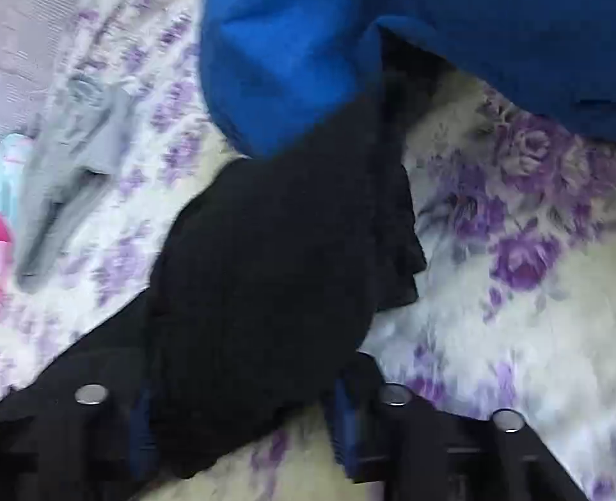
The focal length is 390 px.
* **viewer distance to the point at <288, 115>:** 11.2 cm
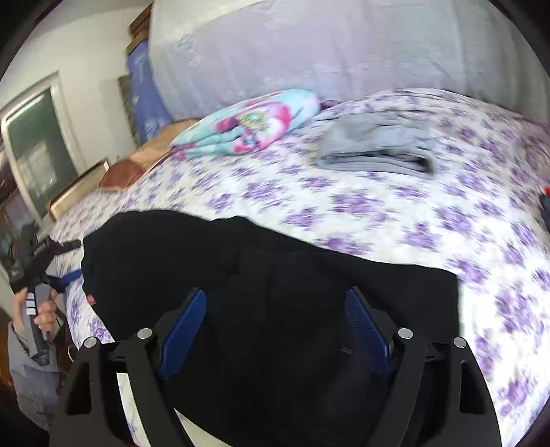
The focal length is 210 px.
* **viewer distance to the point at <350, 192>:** 32.0 cm
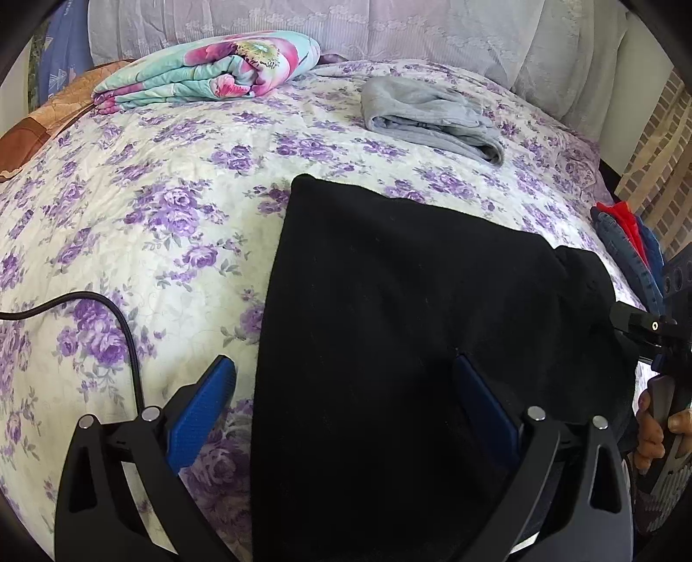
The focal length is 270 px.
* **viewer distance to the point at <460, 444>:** 8.8 cm
